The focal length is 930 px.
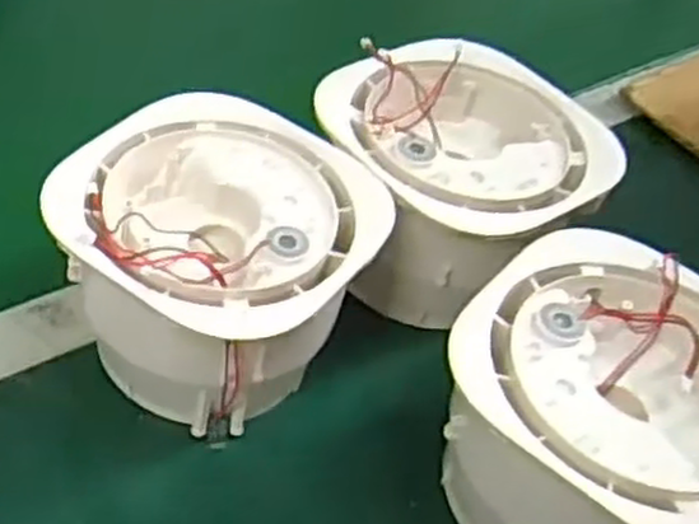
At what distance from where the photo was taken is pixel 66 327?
0.473 m

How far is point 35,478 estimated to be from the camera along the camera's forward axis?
1.360 ft

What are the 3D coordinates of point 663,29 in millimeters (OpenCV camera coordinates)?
(547, -412, 1749)

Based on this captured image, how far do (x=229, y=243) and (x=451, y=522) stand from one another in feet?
0.546

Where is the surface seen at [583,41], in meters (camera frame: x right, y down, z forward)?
(0.453, -0.437, 1.928)

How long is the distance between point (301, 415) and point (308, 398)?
0.011 meters

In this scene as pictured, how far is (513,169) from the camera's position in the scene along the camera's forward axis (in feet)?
1.630

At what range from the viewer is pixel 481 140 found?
0.548 metres

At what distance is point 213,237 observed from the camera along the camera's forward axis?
44.3cm

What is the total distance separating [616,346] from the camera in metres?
0.443

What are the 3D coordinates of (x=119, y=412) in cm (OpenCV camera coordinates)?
(-11.4, 7.4, 44.8)

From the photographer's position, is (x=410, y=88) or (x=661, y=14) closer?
(x=410, y=88)

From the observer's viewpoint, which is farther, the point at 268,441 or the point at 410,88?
the point at 410,88

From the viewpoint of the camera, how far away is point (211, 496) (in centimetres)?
43.9

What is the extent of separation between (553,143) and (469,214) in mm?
93

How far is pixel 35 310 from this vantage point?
1.555ft

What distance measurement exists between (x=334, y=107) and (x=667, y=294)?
0.184 m

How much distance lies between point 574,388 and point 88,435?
8.70 inches

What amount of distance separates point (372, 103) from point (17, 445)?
25.6 cm

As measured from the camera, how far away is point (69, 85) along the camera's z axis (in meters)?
1.103

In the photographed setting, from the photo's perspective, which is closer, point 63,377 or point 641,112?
point 63,377

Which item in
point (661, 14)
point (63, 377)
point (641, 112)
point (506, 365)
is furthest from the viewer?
point (661, 14)

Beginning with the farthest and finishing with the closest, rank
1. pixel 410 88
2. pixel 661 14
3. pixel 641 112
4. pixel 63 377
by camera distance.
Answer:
pixel 661 14
pixel 641 112
pixel 410 88
pixel 63 377
